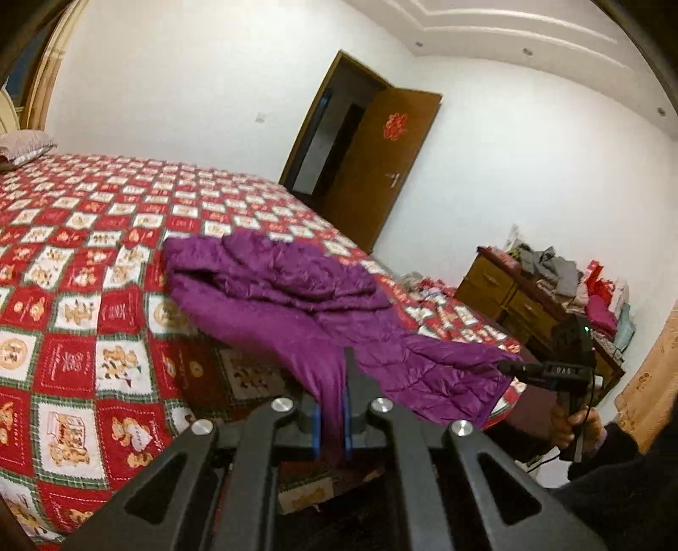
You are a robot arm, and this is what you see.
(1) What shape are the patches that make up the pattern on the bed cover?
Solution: Square
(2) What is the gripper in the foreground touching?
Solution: It appears to be gripping part of the purple quilted garment.
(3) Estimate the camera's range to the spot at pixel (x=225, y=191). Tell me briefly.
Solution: The distance between the lens and the spot at pixel (x=225, y=191) is 83 centimetres.
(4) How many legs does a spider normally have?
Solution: Eight legs
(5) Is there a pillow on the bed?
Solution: Yes, part of a pillow can be seen at the left edge of the photo.
